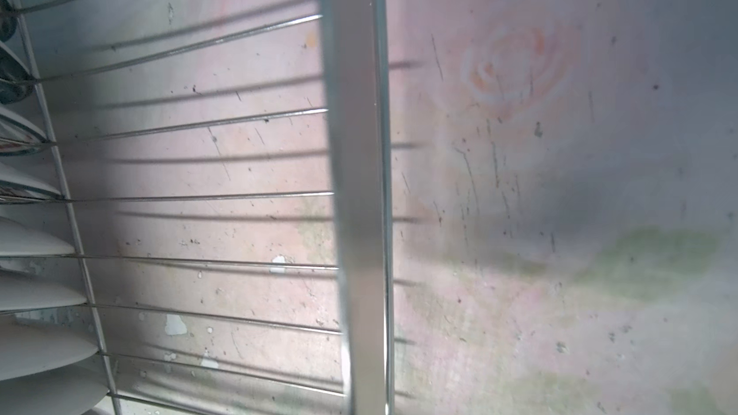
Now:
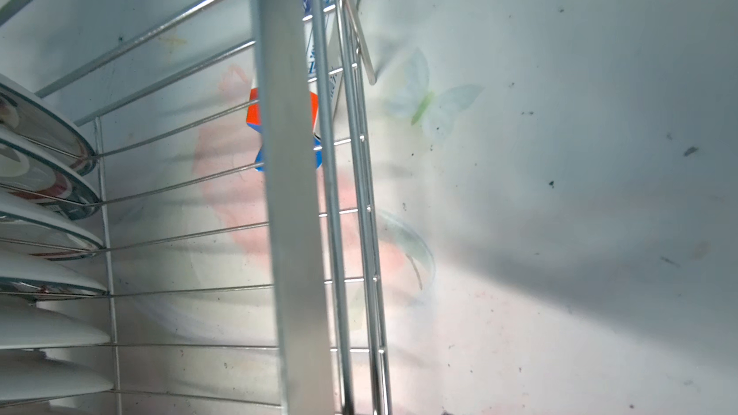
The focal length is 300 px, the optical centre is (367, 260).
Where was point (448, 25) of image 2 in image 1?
out of view
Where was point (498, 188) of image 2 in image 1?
out of view
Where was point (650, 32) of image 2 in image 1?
out of view
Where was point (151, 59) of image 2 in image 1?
out of view
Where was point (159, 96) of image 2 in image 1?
out of view
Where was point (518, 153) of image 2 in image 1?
out of view
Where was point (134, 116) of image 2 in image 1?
out of view
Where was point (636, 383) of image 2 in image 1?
out of view
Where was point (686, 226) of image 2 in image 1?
out of view
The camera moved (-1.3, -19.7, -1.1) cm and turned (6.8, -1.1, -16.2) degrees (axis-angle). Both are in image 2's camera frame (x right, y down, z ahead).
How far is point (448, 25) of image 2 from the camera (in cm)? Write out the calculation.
In image 1: out of view, so can't triangulate
Depth ≈ 14.2 cm
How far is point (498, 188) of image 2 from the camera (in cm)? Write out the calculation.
In image 1: out of view, so can't triangulate
Depth ≈ 13.7 cm
